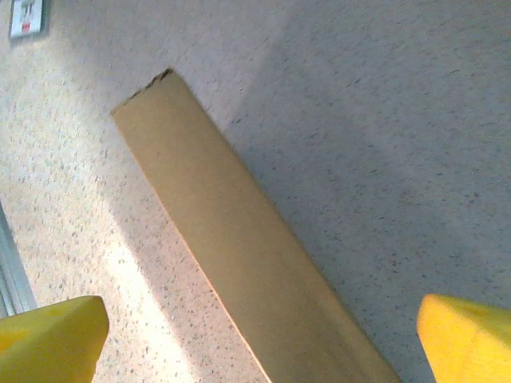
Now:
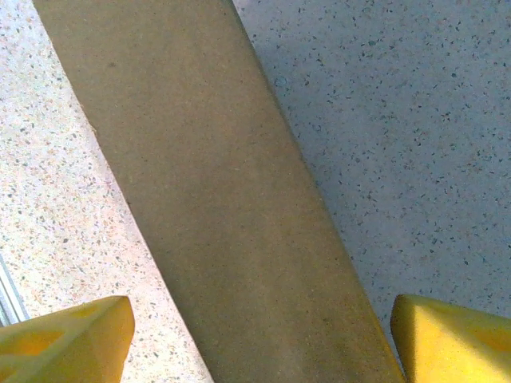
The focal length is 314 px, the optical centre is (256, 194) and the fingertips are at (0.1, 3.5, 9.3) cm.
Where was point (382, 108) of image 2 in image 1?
[328, 175]
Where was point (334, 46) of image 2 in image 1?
[288, 142]
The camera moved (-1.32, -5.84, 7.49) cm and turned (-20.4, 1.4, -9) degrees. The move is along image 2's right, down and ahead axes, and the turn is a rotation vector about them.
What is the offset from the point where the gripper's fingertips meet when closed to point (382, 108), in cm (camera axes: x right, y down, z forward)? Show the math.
Match in image 1: (328, 175)
Lens distortion: small
With the camera's turn undone = (328, 175) rotated by (20.4, -1.4, 9) degrees = (337, 69)
Parallax in x = 337 − 382 = -45 px
Pixels from centre = 337 − 256 = 81 px
Depth = (focal length × move right − pixels from centre × move ahead) / parallax = (314 × (-1.32) − 81 × 7.49) / (-45) = (-414.48 − 606.69) / (-45) = -1021.17 / (-45) = 22.7 cm
Right of the camera = (x − centre x) × depth / focal length = (382 − 256) × 22.7 / 314 = 9.1 cm
Down from the camera = (y − centre y) × depth / focal length = (108 − 194) × 22.7 / 314 = -6.2 cm
Offset = (right, down, depth) − fingertips = (9.1, -6.2, 22.7) − (0.1, 3.5, 9.3) = (9.0, -9.7, 13.4) cm
Between the fingers? no
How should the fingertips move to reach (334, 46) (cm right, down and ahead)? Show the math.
Match in image 1: (288, 142)
Lens distortion: small
With the camera's turn undone = (288, 142) rotated by (20.4, -1.4, 9) degrees = (302, 21)
Parallax in x = 302 − 334 = -32 px
Pixels from centre = 302 − 256 = 46 px
Depth = (focal length × move right − pixels from centre × move ahead) / parallax = (314 × (-1.32) − 46 × 7.49) / (-32) = (-414.48 − 344.54) / (-32) = -759.02 / (-32) = 23.7 cm
Right of the camera ≈ 6.0 cm
Down from the camera ≈ -11.3 cm
Offset = (right, down, depth) − fingertips = (6.0, -11.3, 23.7) − (0.1, 3.5, 9.3) = (5.9, -14.8, 14.4) cm
Between the fingers? no
